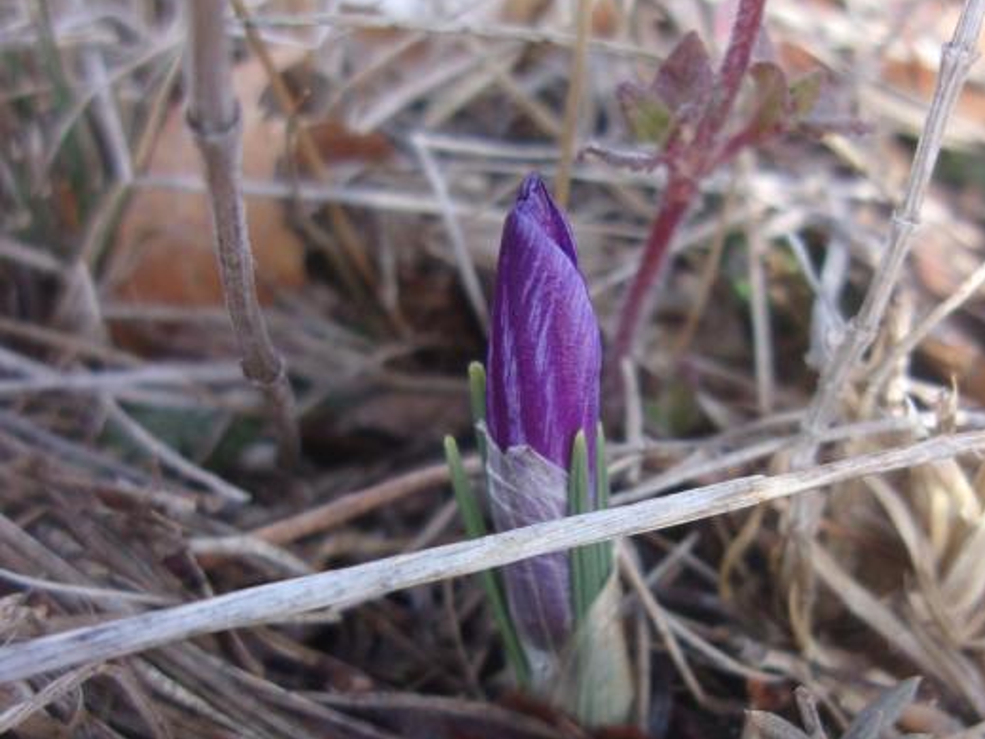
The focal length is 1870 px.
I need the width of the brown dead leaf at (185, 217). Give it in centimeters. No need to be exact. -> That'd be about 4 centimeters.
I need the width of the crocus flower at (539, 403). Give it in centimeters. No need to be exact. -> That'd be about 1 centimeter.
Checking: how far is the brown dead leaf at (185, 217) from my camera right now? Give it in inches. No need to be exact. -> Depth: 10 inches.
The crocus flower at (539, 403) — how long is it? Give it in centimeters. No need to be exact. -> 5 centimeters.
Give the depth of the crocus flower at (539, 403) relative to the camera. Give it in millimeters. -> I'd estimate 187 millimeters.
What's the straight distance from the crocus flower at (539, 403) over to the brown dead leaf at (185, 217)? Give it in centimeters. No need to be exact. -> About 9 centimeters apart.
